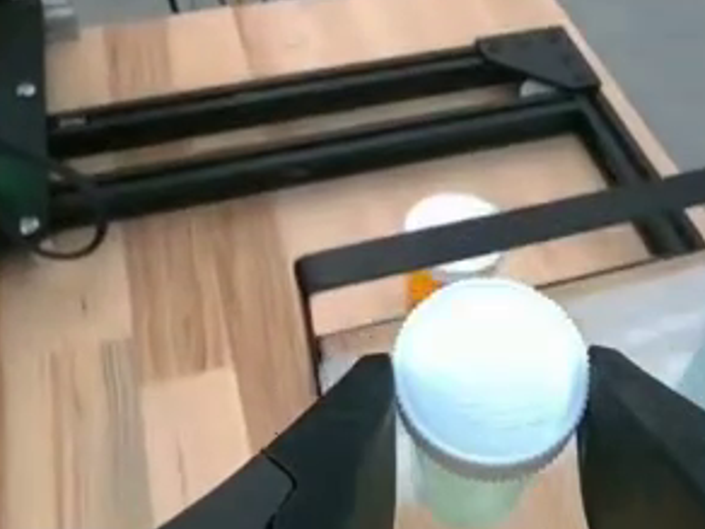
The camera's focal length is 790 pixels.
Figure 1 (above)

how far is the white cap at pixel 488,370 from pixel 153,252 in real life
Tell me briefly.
Around 339mm, point to point.
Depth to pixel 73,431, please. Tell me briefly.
Around 351mm.
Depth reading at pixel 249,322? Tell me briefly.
Roughly 386mm from the viewpoint.
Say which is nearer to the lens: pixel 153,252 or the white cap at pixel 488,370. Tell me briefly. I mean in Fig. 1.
The white cap at pixel 488,370 is closest.
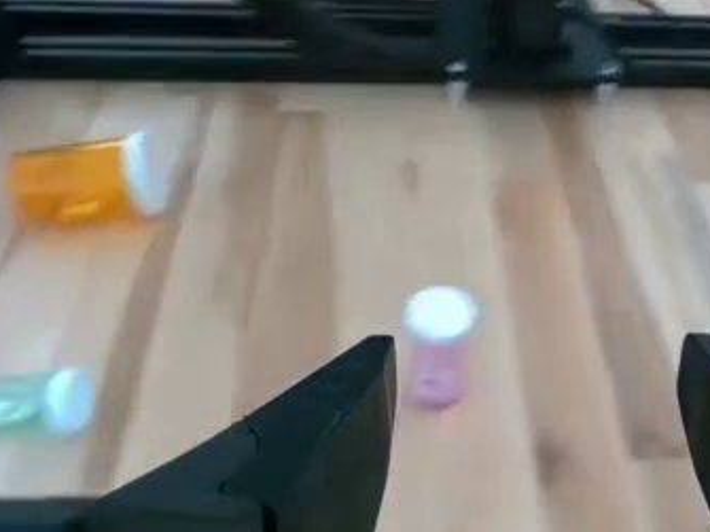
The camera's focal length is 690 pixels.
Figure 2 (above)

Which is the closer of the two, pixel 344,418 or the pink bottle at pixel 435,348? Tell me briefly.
Pixel 344,418, by the look of it.
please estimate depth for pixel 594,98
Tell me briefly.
It's 468mm away.
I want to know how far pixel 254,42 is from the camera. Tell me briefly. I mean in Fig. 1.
516mm, roughly.
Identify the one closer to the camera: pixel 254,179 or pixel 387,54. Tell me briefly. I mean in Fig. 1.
pixel 254,179
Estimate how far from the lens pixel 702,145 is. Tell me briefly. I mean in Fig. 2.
432mm, roughly.
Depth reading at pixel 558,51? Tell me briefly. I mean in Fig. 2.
Maybe 465mm.
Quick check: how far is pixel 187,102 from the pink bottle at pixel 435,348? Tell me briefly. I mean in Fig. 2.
Approximately 278mm.
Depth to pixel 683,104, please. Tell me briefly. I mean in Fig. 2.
It's roughly 462mm from the lens.
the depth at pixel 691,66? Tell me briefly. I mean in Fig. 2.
Roughly 463mm.
